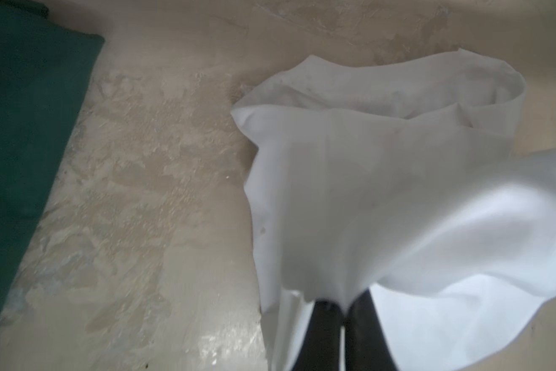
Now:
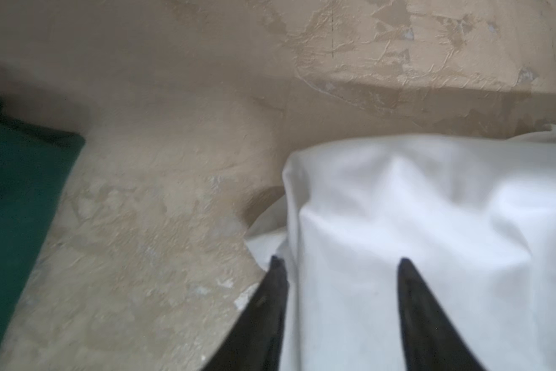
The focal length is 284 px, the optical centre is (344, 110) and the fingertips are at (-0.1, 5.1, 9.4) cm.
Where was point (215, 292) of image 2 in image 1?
[201, 153]
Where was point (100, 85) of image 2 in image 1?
[112, 4]
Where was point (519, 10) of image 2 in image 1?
out of view
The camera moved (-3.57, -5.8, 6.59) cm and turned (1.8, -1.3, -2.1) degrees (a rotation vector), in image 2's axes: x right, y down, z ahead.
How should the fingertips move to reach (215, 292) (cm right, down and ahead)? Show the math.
Same point in image 1: (201, 153)
Lens distortion: small
Without the rotation = (201, 153) rotated by (-1.8, 1.3, 2.1) degrees = (207, 157)
Shift in y = 157 - 292 = -135 px
Pixels from centre = 157 - 110 = 47 px
Depth = (focal length · move down - pixels from centre · move ahead) / shift = (284 · (-5.8) - 47 · 6.59) / (-135) = (-1647.2 - 309.73) / (-135) = -1956.93 / (-135) = 14.5 cm
Right of the camera ≈ -6.6 cm
Down from the camera ≈ 8.7 cm
From the fingertips = (right, down, depth) - fingertips = (-6.6, 8.7, 14.5) - (-0.1, 5.1, 9.4) = (-6.5, 3.6, 5.1) cm
Between the fingers? no
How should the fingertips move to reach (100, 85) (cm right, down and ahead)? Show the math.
Same point in image 1: (112, 4)
Lens distortion: small, but non-square pixels can throw off triangulation
Depth ≈ 14.3 cm
Right of the camera = (x - centre x) · depth / focal length = (100 - 344) · 14.3 / 284 = -12.3 cm
Down from the camera = (y - centre y) · depth / focal length = (85 - 110) · 14.3 / 284 = -1.3 cm
From the fingertips = (right, down, depth) - fingertips = (-12.3, -1.3, 14.3) - (-0.1, 5.1, 9.4) = (-12.2, -6.4, 4.9) cm
Between the fingers? no
